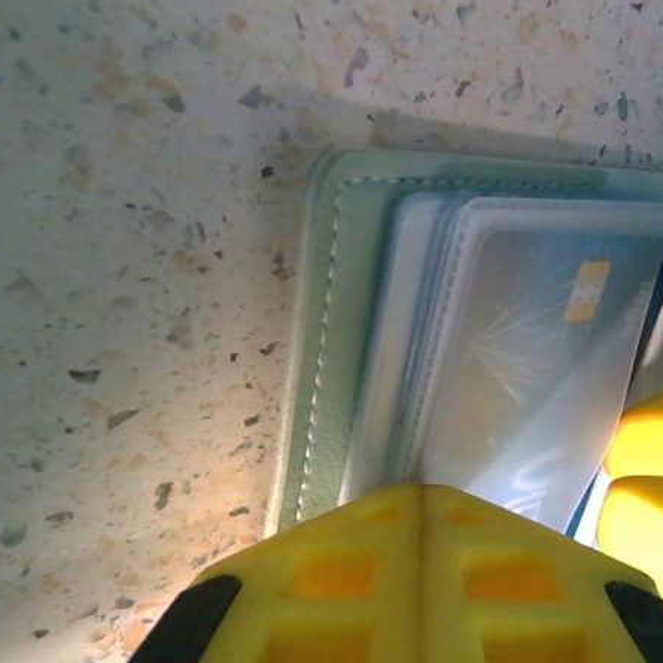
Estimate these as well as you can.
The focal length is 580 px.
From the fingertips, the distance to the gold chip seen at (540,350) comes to 3.5 cm.
